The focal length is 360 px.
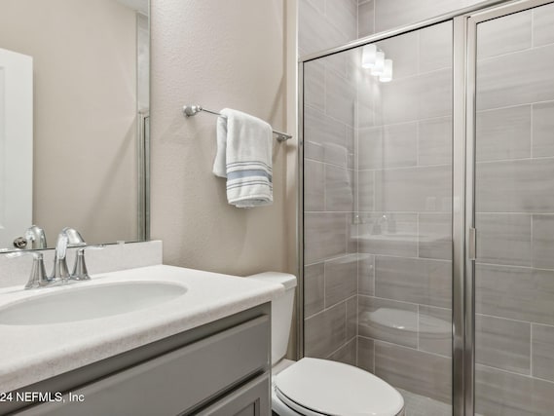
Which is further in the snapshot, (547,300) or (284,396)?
(547,300)

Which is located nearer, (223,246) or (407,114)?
(223,246)

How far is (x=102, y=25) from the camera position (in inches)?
42.4

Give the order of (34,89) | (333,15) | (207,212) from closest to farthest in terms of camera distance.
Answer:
(34,89)
(207,212)
(333,15)

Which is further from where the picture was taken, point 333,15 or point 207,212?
point 333,15

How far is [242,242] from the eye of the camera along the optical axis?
1.56 meters

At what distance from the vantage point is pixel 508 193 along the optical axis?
147 cm

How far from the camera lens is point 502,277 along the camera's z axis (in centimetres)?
152

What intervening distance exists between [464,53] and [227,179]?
1096 mm

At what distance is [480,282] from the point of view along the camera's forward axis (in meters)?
1.51

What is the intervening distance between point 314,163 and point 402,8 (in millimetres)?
1260

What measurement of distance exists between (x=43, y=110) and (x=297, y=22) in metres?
1.34

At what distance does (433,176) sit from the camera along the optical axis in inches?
63.4

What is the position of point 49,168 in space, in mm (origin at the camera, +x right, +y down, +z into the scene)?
(-598, -105, 957)

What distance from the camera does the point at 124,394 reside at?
0.56 metres

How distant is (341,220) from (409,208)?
0.35m

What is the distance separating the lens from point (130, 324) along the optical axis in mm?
579

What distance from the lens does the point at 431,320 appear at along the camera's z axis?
65.8 inches

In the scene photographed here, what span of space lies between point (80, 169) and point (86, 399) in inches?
27.4

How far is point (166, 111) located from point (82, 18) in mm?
342

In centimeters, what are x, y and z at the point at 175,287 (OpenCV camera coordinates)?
(-26, 21, 93)

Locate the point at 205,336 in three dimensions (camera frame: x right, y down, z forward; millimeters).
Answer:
(-139, 253, 705)

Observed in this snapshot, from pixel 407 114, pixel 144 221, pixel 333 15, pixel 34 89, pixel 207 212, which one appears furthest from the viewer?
pixel 333 15
